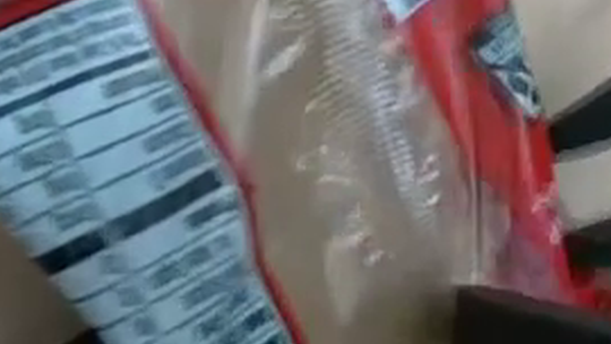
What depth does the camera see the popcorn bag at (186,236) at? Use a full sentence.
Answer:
The popcorn bag at (186,236) appears at a camera distance of 8.3 centimetres.
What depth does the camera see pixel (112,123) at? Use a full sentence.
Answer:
Pixel (112,123) appears at a camera distance of 7.7 centimetres.
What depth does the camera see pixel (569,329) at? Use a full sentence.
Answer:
Pixel (569,329) appears at a camera distance of 8.0 centimetres.
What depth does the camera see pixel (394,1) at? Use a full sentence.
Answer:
Pixel (394,1) appears at a camera distance of 10.3 centimetres.
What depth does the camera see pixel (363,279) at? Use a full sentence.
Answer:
Pixel (363,279) appears at a camera distance of 10.0 centimetres.
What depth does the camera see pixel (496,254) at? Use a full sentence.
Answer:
Pixel (496,254) appears at a camera distance of 11.4 centimetres.
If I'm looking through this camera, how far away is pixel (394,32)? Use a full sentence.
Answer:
The picture puts pixel (394,32) at a depth of 10.4 centimetres.
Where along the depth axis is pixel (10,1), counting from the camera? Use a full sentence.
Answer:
Pixel (10,1) is at a depth of 7.4 centimetres.
